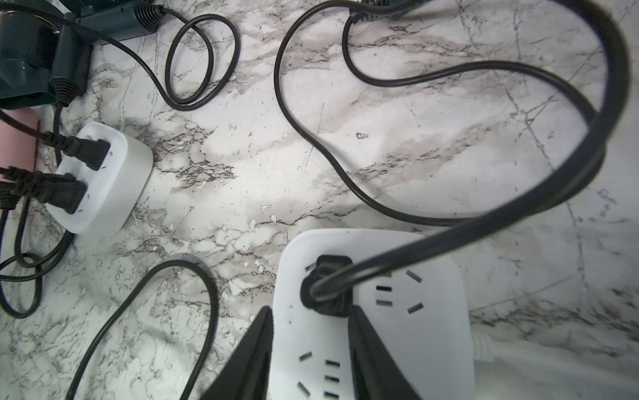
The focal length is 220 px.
Q1. If the white power strip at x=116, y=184 slid a bit leftward in the camera's view, would the room between it and the gripper become smaller or larger?
A1. larger

Q2. Which way should the camera turn, left or right, for the black plug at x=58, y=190 to leave the frame before whatever is at the centre of the current view does?
A2. right

